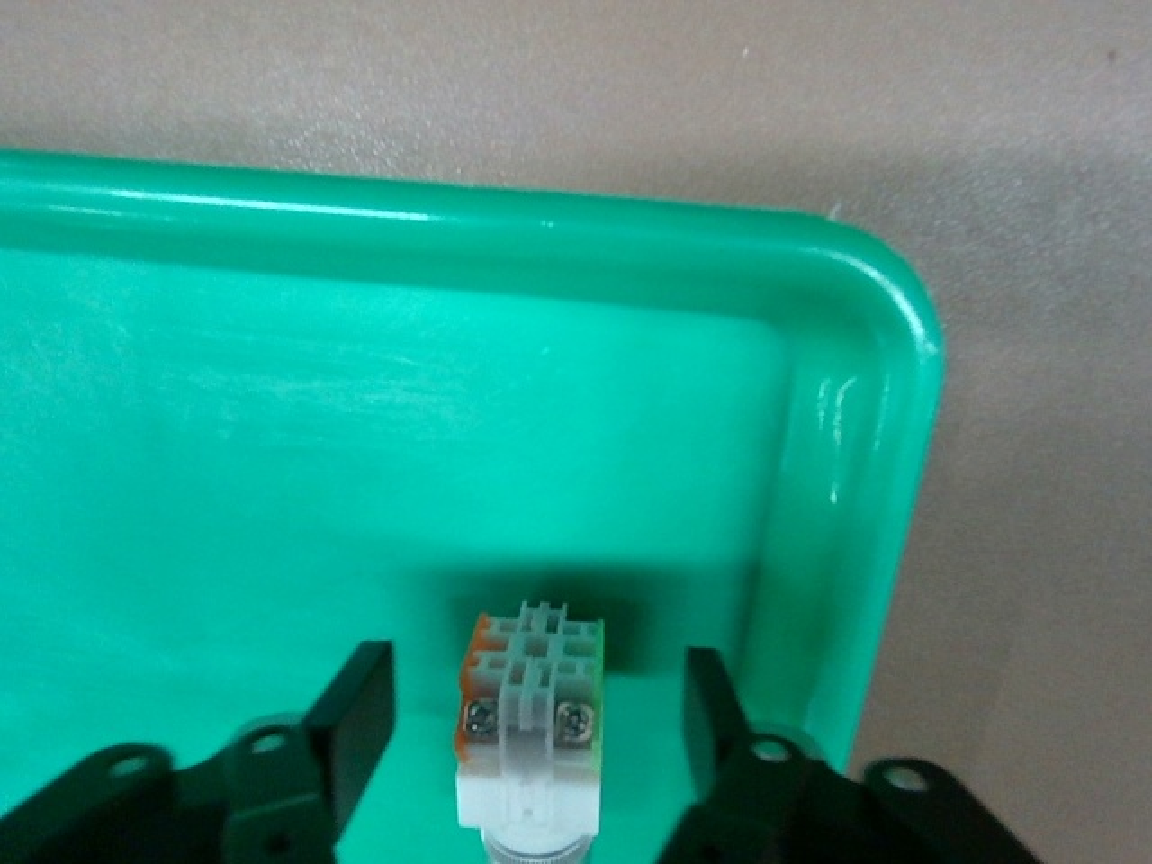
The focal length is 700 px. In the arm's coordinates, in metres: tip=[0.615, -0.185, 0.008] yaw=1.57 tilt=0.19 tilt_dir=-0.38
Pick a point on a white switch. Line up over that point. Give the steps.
White switch: at (531, 711)
Going straight down, the gripper lands at: (537, 703)
Offset right in the image ≈ 0.003 m
Offset up in the image ≈ 0.016 m
Image right, in the arm's axes = (cos(yaw), sin(yaw)) = (cos(1.57), sin(1.57)) = (0.001, 1.000)
Image up, in the arm's axes = (-sin(yaw), cos(yaw)) = (-1.000, 0.001)
Move = offset right × image right + offset up × image up = 0.003 × (0.001, 1.000) + 0.016 × (-1.000, 0.001) = (-0.016, 0.003) m
Goal = tip + move = (0.615, -0.185) + (-0.016, 0.003) = (0.599, -0.182) m
Length of the move = √((-0.016)² + 0.003²) = 0.016 m
Already lined up (within 0.02 m)? 0.016 < 0.02, so yes
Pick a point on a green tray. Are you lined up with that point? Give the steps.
Green tray: at (542, 236)
Going straight down, the gripper lands at: (537, 703)
Offset right in the image ≈ 0.008 m
Offset up in the image ≈ 0.105 m
Image right, in the arm's axes = (cos(yaw), sin(yaw)) = (cos(1.57), sin(1.57)) = (0.001, 1.000)
Image up, in the arm's axes = (-sin(yaw), cos(yaw)) = (-1.000, 0.001)
Move = offset right × image right + offset up × image up = 0.008 × (0.001, 1.000) + 0.105 × (-1.000, 0.001) = (-0.105, 0.008) m
Goal = tip + move = (0.615, -0.185) + (-0.105, 0.008) = (0.510, -0.177) m
Length of the move = √((-0.105)² + 0.008²) = 0.105 m
Lined up (within 0.02 m)? 0.105 ≥ 0.02, so no
